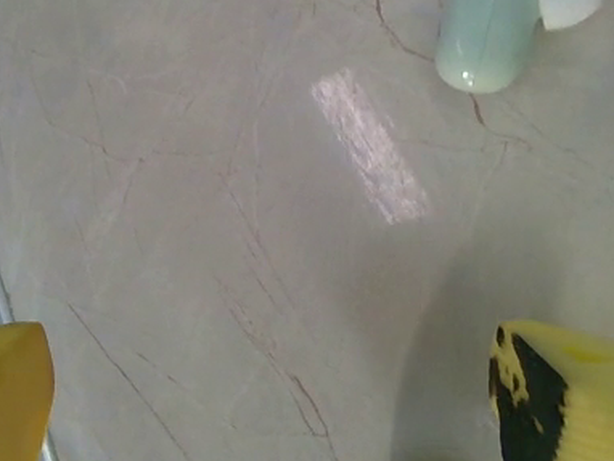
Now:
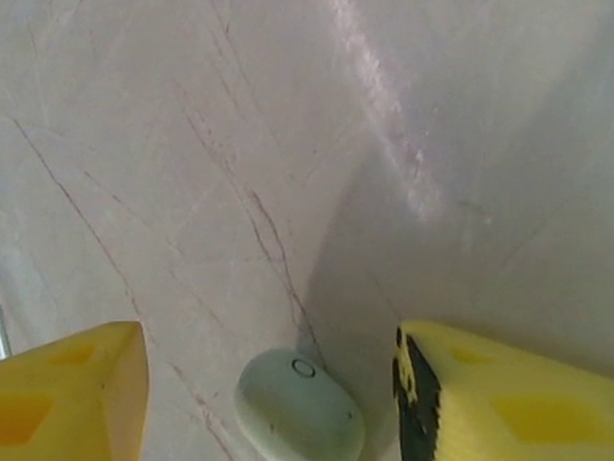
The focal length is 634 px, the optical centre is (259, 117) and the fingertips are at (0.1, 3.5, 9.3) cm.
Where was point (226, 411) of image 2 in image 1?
out of view
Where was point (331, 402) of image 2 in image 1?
out of view
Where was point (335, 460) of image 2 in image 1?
out of view
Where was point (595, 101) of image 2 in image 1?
[565, 306]
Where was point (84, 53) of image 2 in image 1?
[130, 249]
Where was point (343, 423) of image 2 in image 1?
out of view
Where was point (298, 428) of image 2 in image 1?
out of view
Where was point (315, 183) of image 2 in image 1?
[347, 369]
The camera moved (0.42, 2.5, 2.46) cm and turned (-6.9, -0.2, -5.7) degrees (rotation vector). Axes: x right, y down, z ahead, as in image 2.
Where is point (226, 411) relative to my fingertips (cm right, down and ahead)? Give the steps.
In image 1: out of view, so can't triangulate
Depth by eye ~ 11.7 cm
Right of the camera = (x - centre x) * depth / focal length = (226 - 259) * 11.7 / 634 = -0.6 cm
Down from the camera = (y - centre y) * depth / focal length = (411 - 117) * 11.7 / 634 = 5.4 cm
From the fingertips = (right, down, depth) - fingertips = (-0.6, 5.4, 11.7) - (0.1, 3.5, 9.3) = (-0.7, 1.9, 2.4) cm
Between the fingers? no
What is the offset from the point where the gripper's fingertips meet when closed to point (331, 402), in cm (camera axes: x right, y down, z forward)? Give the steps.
In image 1: out of view, so can't triangulate
Depth by eye ~ 9.6 cm
Right of the camera = (x - centre x) * depth / focal length = (331 - 259) * 9.6 / 634 = 1.1 cm
Down from the camera = (y - centre y) * depth / focal length = (402 - 117) * 9.6 / 634 = 4.3 cm
From the fingertips = (right, down, depth) - fingertips = (1.1, 4.3, 9.6) - (0.1, 3.5, 9.3) = (1.0, 0.8, 0.3) cm
Between the fingers? yes
